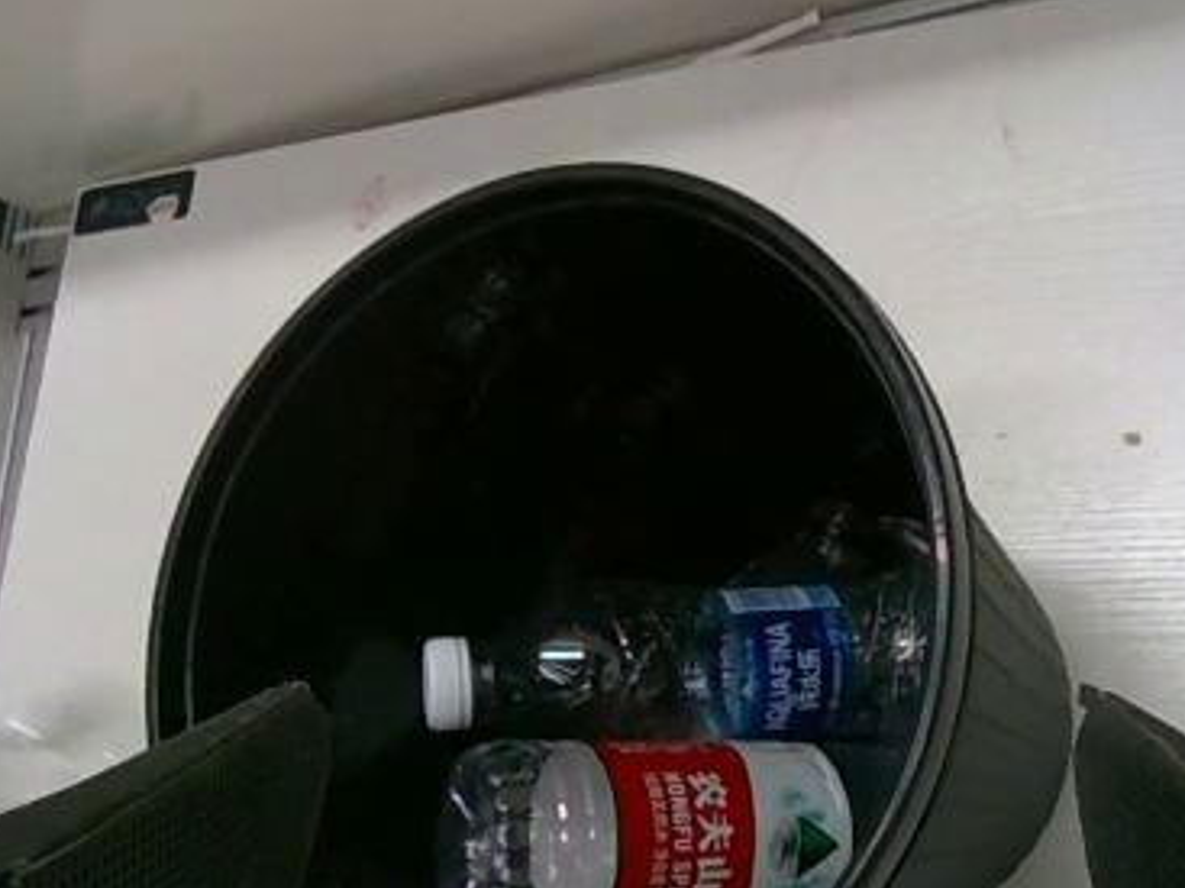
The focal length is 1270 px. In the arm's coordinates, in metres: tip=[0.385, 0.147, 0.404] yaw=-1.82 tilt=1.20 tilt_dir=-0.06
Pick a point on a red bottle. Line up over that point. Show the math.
Red bottle: at (653, 841)
Going straight down, the gripper lands at: (1165, 862)
Offset right in the image ≈ -0.124 m
Offset up in the image ≈ 0.000 m
Image right, in the arm's axes = (cos(yaw), sin(yaw)) = (cos(-1.82), sin(-1.82)) = (-0.247, -0.969)
Image up, in the arm's axes = (-sin(yaw), cos(yaw)) = (0.969, -0.247)
Move = offset right * image right + offset up * image up = -0.124 * (-0.247, -0.969) + 0.000 * (0.969, -0.247) = (0.031, 0.120) m
New position = tip + move = (0.385, 0.147) + (0.031, 0.120) = (0.416, 0.267) m
Distance to move = sqrt(0.031^2 + 0.120^2) = 0.124 m
Lined up before moving (within 0.02 m)? 0.124 >= 0.02, so no
